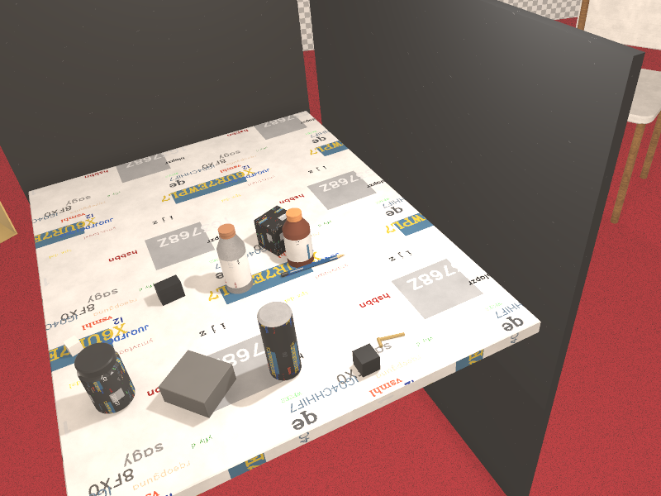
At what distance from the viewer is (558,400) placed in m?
1.674

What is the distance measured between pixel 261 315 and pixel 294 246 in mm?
273

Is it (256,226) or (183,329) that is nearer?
(183,329)

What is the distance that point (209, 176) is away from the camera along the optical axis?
145.0 cm

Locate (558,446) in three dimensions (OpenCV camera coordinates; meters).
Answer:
(0.617, 0.538, 1.562)

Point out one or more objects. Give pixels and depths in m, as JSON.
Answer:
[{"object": "pencil", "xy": [311, 265], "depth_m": 1.139}, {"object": "bottle", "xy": [234, 260], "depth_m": 1.052}]

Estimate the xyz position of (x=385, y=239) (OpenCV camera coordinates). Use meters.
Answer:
(0.114, -0.018, 1.195)

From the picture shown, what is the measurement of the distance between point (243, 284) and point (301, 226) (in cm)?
15.7

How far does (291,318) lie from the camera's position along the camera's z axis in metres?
0.864

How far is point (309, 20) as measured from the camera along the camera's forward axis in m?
3.907

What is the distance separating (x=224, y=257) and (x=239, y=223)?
24.5cm

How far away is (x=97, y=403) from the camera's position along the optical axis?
2.919 ft

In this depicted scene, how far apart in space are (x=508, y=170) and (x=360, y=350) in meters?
0.409

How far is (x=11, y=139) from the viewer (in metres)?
1.382

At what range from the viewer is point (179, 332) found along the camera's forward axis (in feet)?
3.398

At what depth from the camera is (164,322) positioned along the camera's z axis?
1.058m

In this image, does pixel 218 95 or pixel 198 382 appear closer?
pixel 198 382
